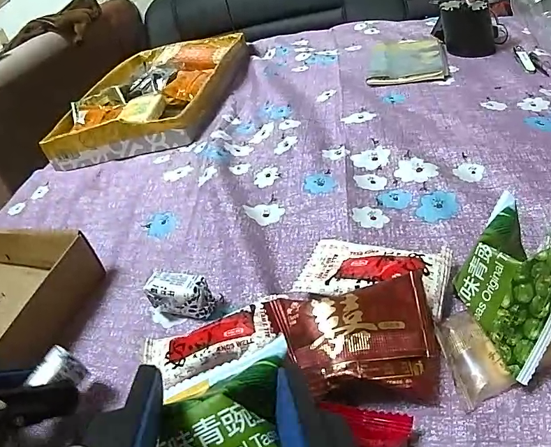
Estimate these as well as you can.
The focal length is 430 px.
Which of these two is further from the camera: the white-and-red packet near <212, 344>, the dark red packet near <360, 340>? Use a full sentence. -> Between the white-and-red packet near <212, 344> and the dark red packet near <360, 340>, the object deeper in the scene is the white-and-red packet.
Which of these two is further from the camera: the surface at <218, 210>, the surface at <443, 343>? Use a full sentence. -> Between the surface at <218, 210> and the surface at <443, 343>, the object deeper in the scene is the surface at <218, 210>.
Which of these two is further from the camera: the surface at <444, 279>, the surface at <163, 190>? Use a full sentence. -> Between the surface at <444, 279> and the surface at <163, 190>, the object deeper in the scene is the surface at <163, 190>.
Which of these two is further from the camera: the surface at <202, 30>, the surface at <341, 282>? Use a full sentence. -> Between the surface at <202, 30> and the surface at <341, 282>, the object deeper in the scene is the surface at <202, 30>.
